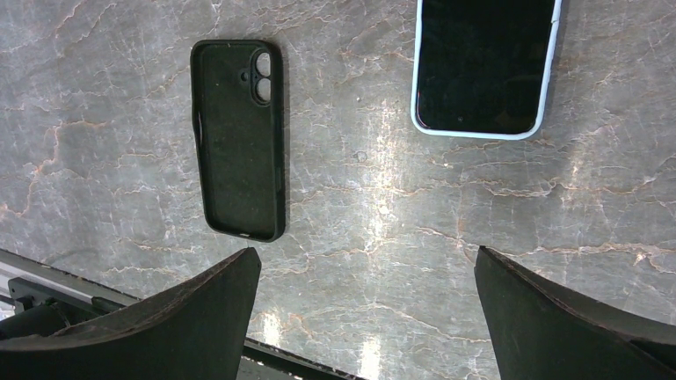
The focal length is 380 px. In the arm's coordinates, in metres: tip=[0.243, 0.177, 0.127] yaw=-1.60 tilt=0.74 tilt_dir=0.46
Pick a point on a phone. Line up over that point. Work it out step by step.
Phone: pixel (485, 41)
Going straight down, the gripper lands at: (435, 197)
Error right in the image: about 0.028 m
Error up in the image: about 0.094 m
Image right, in the arm's axes = (cos(yaw), sin(yaw)) = (cos(-1.60), sin(-1.60)) = (-0.029, -1.000)
Image up, in the arm's axes = (-sin(yaw), cos(yaw)) = (1.000, -0.029)
Move = error right * image right + error up * image up = 0.028 * (-0.029, -1.000) + 0.094 * (1.000, -0.029) = (0.093, -0.031) m
Goal = tip + move = (0.243, 0.177) + (0.093, -0.031) = (0.336, 0.146) m
Distance to move = sqrt(0.093^2 + (-0.031)^2) = 0.098 m
Lined up before the move (within 0.02 m)? 0.098 >= 0.02, so no
